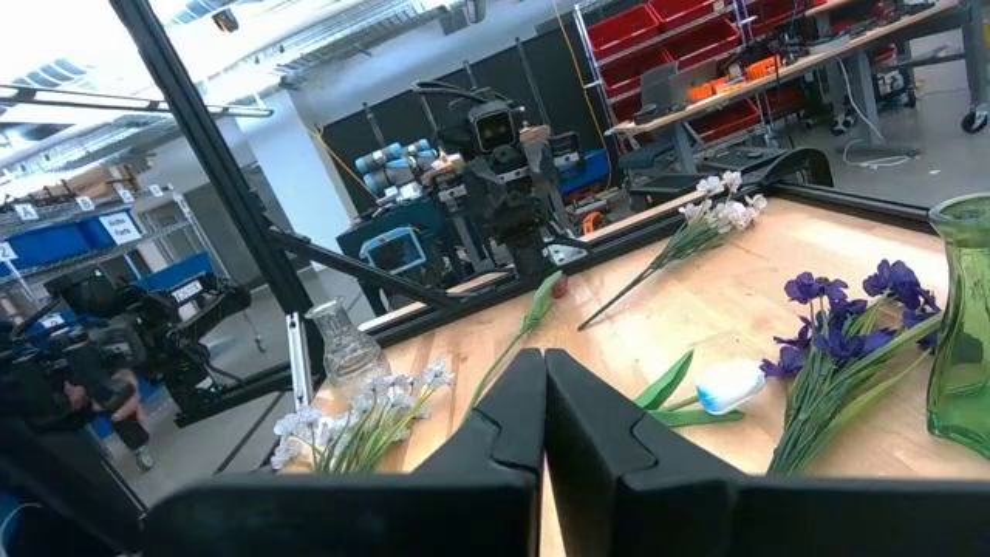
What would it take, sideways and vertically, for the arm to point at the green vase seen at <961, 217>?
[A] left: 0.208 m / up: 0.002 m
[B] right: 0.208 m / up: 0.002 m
[B]
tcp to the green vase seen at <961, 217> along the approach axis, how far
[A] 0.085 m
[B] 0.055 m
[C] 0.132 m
[C]
